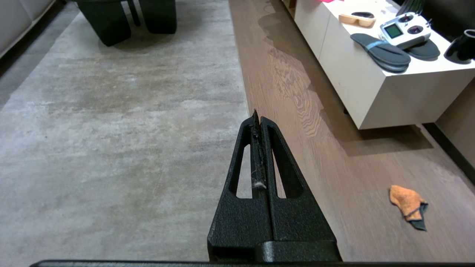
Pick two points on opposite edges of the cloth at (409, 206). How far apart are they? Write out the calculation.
True span ~ 9.8 cm
Opposite edges: (402, 214), (420, 196)
Span in the image = sqrt((420 - 402)**2 + (214 - 196)**2) = 25 px
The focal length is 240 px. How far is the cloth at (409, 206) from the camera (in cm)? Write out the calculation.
Depth = focal length * true span / span in the image = 240 * 9.8 / 25 = 94.1 cm
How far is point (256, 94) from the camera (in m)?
1.447
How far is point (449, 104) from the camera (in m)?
1.034
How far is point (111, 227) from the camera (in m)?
0.951
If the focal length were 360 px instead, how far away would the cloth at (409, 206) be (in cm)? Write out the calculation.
Depth = focal length * true span / span in the image = 360 * 9.8 / 25 = 141.1 cm
